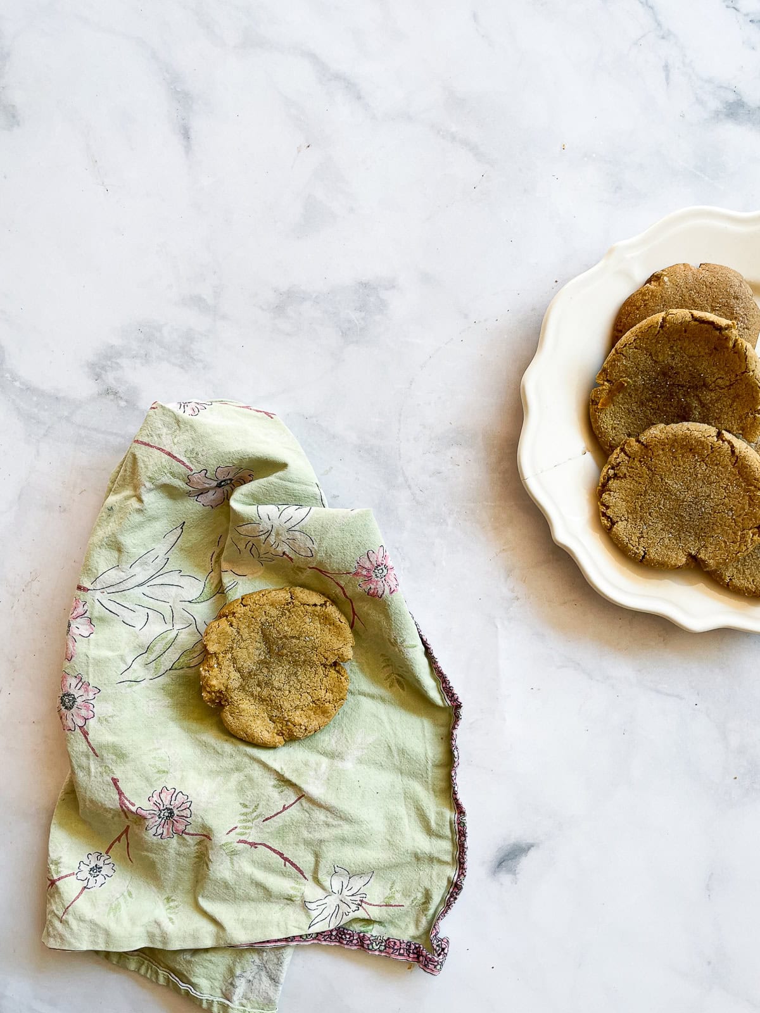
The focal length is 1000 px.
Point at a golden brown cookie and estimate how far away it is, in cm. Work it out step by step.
Location: (276, 665)
Edge pixels: (239, 737), (314, 592)
Size in the image = sqrt((314 - 239)^2 + (737 - 592)^2) = 163 px
Physical size: about 8.3 cm
Depth = focal length * physical size / size in the image = 1000 * 8.3 / 163 = 50.9 cm
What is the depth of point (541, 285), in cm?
55.2
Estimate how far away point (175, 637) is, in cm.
51.5
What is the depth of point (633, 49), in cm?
55.6
